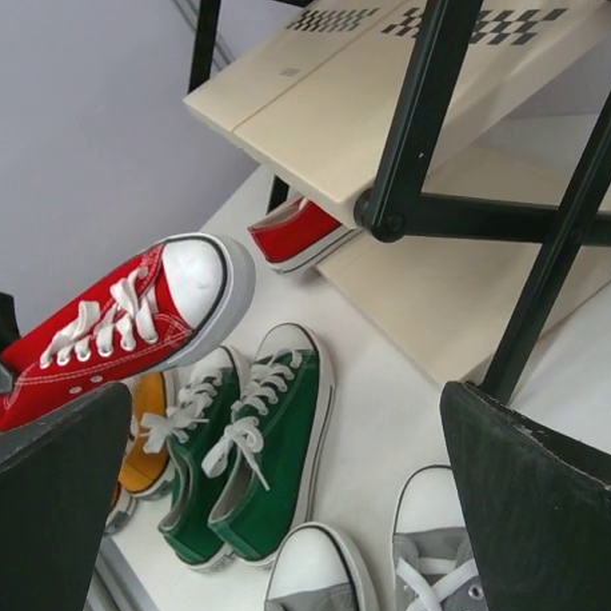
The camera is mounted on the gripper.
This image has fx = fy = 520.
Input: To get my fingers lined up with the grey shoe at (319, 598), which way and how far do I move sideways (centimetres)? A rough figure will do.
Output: 2 cm to the right.
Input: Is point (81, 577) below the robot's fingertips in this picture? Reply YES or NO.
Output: YES.
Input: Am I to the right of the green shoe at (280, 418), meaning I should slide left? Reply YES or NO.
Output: YES.
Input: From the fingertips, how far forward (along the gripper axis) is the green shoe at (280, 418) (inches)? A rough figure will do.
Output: 6 in.
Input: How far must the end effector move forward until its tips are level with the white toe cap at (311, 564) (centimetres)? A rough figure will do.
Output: 3 cm.
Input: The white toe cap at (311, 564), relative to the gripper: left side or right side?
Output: Right.
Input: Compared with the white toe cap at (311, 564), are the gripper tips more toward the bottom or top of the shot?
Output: Top.
